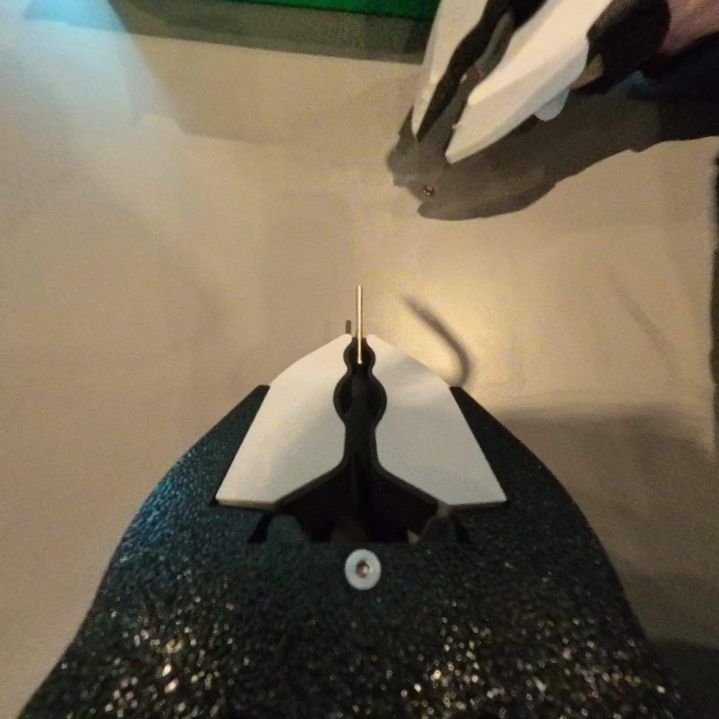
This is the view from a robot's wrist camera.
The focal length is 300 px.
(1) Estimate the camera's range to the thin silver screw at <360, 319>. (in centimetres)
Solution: 14.2
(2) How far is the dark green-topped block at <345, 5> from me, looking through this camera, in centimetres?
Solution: 20.8
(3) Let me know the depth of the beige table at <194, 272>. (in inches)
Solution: 6.3
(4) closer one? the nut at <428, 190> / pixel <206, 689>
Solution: pixel <206, 689>
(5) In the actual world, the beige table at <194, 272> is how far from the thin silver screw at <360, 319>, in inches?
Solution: 3.6
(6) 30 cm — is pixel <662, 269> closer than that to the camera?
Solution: Yes.
